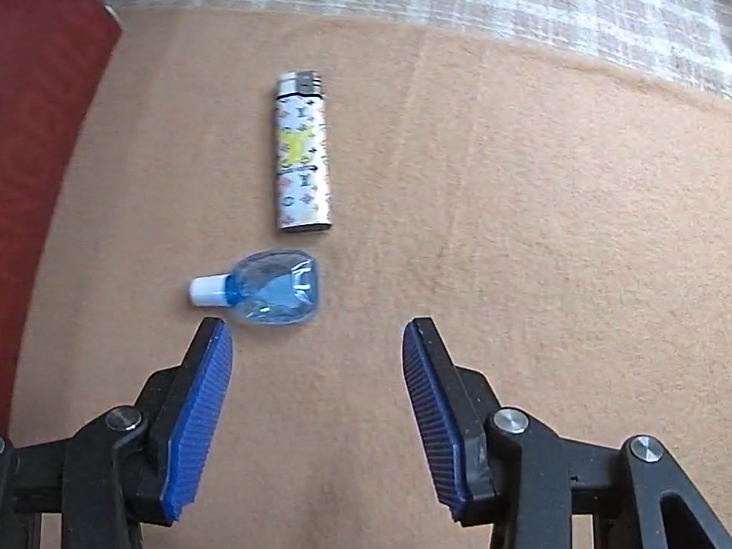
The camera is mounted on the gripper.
the bottle, width
Roughly is fine. Answer in a sentence.
=> To fit around the bottle, the fingers should spread 30 mm.
wondering how long the bottle is
Roughly is fine. Answer in a sentence.
=> Tip to tip, the bottle measures about 57 mm.
